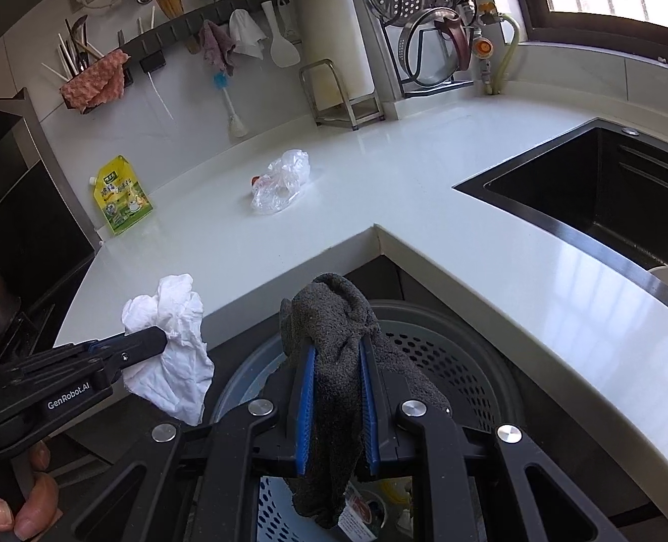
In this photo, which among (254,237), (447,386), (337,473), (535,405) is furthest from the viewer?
(254,237)

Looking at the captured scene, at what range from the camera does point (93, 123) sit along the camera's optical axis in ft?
1.763

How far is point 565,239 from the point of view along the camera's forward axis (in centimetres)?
19.5

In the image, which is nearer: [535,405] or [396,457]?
[396,457]

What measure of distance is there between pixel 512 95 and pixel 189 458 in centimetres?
85.8

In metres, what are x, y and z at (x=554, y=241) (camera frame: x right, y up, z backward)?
(0.172, 0.024, -0.198)

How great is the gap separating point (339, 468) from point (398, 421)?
42mm

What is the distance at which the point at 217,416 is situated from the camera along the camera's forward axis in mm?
255

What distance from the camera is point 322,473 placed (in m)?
0.095

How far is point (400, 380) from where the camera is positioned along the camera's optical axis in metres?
0.090

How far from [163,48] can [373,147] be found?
1.950 ft

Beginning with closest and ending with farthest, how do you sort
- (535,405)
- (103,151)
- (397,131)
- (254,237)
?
(535,405) → (254,237) → (397,131) → (103,151)

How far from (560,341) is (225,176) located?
2.271 ft

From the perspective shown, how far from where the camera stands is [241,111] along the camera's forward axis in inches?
27.48

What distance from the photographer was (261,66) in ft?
2.146

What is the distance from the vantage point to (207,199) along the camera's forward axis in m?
0.554

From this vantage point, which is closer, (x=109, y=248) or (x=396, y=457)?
(x=396, y=457)

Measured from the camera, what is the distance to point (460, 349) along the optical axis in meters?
0.251

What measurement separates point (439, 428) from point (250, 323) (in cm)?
24.6

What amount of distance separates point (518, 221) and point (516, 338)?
0.381 feet

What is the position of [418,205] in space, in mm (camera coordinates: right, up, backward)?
(83, 64, -295)

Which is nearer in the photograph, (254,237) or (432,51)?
(254,237)

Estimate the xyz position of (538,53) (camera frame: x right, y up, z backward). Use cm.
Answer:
(46.1, 49.6, -45.5)
